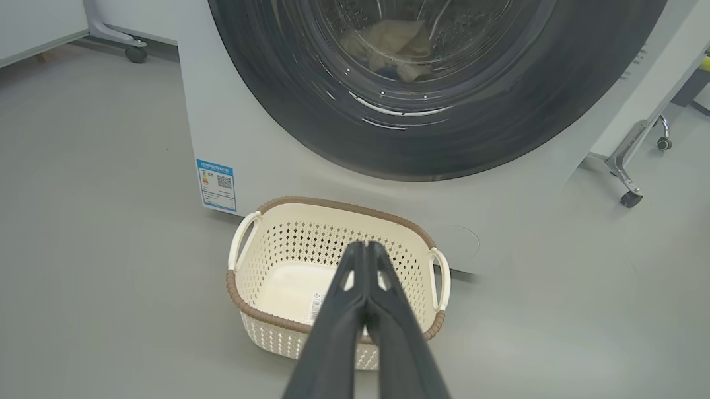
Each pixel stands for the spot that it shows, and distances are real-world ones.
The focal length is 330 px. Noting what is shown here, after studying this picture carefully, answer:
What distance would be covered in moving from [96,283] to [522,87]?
68.6 cm

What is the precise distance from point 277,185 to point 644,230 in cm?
110.0

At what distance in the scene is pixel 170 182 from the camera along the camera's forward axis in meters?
0.709

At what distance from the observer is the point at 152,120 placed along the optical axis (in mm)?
874

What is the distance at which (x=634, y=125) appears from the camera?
3.335 ft

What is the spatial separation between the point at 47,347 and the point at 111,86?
32.32 inches

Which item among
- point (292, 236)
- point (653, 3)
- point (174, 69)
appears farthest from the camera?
point (174, 69)

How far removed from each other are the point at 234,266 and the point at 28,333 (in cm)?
32.8

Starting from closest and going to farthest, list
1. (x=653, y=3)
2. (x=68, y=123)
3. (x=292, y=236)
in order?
1. (x=653, y=3)
2. (x=292, y=236)
3. (x=68, y=123)

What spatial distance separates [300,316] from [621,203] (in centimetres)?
112.0

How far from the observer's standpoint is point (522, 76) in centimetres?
37.7

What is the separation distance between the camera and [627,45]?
0.313 metres

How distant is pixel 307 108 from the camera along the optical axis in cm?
43.1

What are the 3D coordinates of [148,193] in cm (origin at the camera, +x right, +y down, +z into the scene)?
(-43.1, -1.3, 67.7)

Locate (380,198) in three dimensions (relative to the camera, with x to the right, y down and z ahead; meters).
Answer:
(0.042, -0.001, 0.544)

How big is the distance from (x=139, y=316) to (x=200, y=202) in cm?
26.0

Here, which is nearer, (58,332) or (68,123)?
(58,332)

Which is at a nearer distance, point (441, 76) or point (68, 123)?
point (441, 76)

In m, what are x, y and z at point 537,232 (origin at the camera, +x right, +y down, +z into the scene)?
(0.471, 0.087, 0.813)

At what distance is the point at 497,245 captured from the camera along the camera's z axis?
57.1 cm

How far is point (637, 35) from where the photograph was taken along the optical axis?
1.004ft

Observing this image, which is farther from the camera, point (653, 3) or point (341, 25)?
point (341, 25)

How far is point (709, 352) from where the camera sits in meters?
0.634
